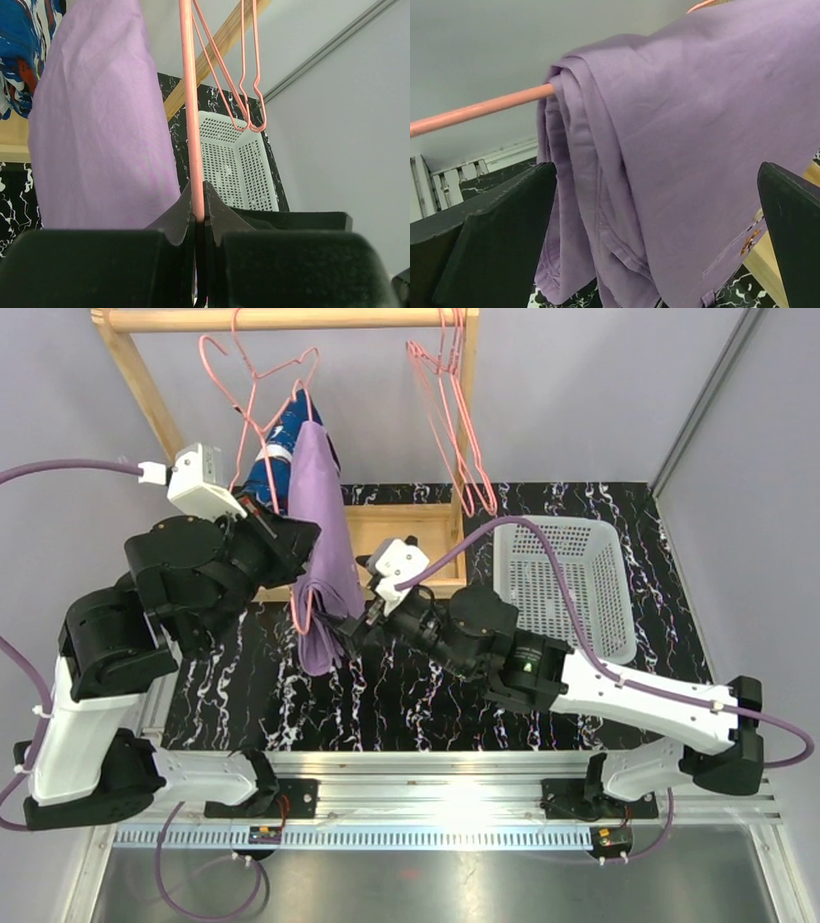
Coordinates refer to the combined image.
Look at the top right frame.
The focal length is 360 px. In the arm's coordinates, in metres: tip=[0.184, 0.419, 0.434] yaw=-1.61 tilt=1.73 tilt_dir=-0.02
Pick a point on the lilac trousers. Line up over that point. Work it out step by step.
Lilac trousers: pixel (730, 102)
Where the gripper would land: (655, 171)
Gap right in the image ≈ 0.031 m
Gap up in the image ≈ 0.026 m
Image right, in the arm's axes = (cos(yaw), sin(yaw)) = (cos(-1.61), sin(-1.61)) = (-0.039, -0.999)
Image up, in the arm's axes = (-sin(yaw), cos(yaw)) = (0.999, -0.039)
Move = gap right · image right + gap up · image up = 0.031 · (-0.039, -0.999) + 0.026 · (0.999, -0.039) = (0.025, -0.032) m
New position = tip + move = (0.184, 0.419) + (0.025, -0.032) = (0.209, 0.387) m
Distance to move = √(0.025² + (-0.032)²) = 0.041 m
Lined up to begin with (within 0.02 m)? 0.041 ≥ 0.02, so no
